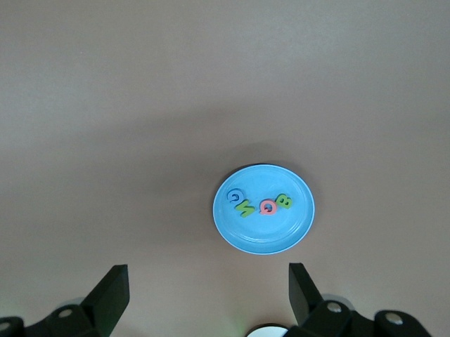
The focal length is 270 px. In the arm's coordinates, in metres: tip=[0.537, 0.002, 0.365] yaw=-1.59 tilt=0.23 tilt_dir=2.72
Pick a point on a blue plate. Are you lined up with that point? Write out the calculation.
Blue plate: pixel (263, 206)
Going straight down, the gripper lands at: (236, 138)
Gap right in the image ≈ 0.055 m
Gap up in the image ≈ -0.137 m
Image right, in the arm's axes = (cos(yaw), sin(yaw)) = (cos(-1.59), sin(-1.59)) = (-0.019, -1.000)
Image up, in the arm's axes = (-sin(yaw), cos(yaw)) = (1.000, -0.019)
Move = gap right * image right + gap up * image up = 0.055 * (-0.019, -1.000) + (-0.137) * (1.000, -0.019) = (-0.138, -0.052) m
Goal = tip + move = (0.537, 0.002) + (-0.138, -0.052) = (0.399, -0.050) m
Length of the move = sqrt((-0.138)^2 + (-0.052)^2) = 0.147 m
Lined up (within 0.02 m)? 0.147 >= 0.02, so no
